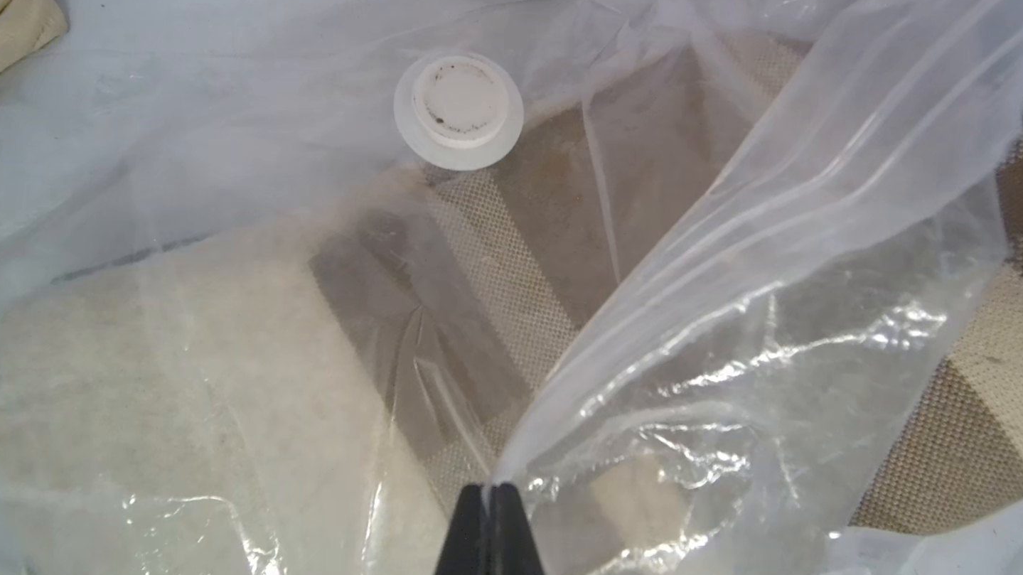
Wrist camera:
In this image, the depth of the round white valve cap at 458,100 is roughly 27.9 cm.
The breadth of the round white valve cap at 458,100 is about 7.5 cm.
